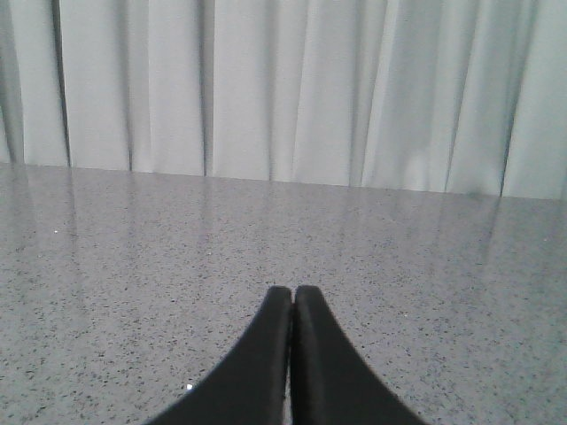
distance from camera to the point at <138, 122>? 759 mm
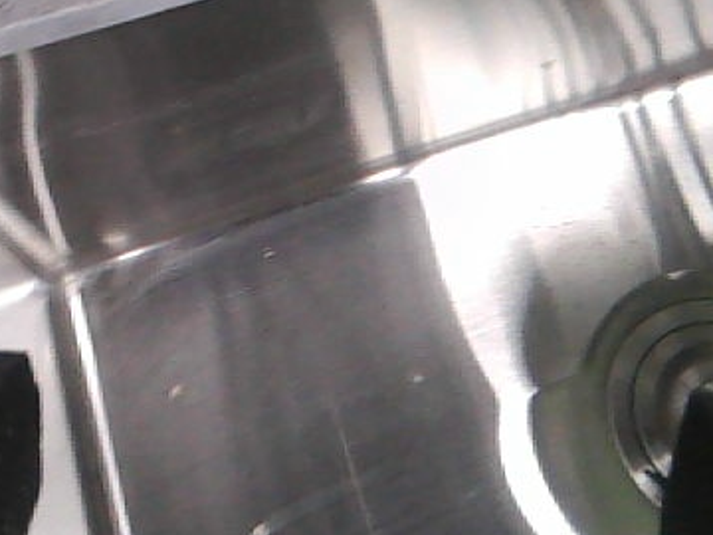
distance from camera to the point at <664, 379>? 502 mm
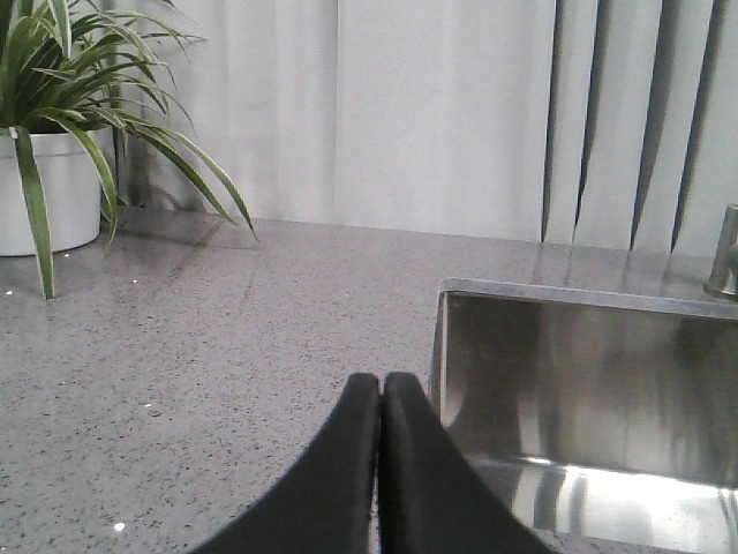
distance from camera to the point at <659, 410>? 598 mm
